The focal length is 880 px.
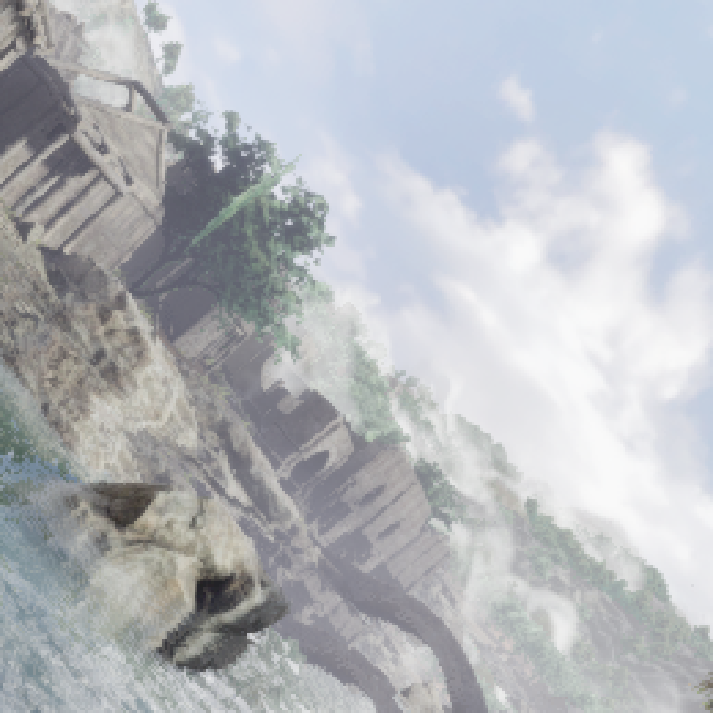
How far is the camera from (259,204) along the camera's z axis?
5018 cm

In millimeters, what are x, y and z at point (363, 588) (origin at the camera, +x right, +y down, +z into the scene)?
(-94, 15158, 60184)

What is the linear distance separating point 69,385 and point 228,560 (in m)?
15.5

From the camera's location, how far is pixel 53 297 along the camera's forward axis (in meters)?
34.4

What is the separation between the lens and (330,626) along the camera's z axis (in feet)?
169

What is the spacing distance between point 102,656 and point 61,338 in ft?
66.1

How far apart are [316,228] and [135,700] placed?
123ft

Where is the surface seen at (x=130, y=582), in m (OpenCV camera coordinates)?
(-4.50, 4.44, 16.91)

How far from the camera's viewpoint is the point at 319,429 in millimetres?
63415

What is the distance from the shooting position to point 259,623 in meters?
21.3

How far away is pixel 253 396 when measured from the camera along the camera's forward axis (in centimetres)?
7901

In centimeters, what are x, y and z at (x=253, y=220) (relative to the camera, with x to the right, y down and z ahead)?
(-610, -785, 5002)

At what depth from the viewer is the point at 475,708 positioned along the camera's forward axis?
56.1 metres

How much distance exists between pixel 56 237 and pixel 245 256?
12.2 meters

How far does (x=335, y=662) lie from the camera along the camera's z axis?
4423cm

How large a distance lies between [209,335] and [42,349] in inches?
1113

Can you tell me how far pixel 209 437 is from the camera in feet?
151

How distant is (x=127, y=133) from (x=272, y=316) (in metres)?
14.3

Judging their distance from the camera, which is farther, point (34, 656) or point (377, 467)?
point (377, 467)
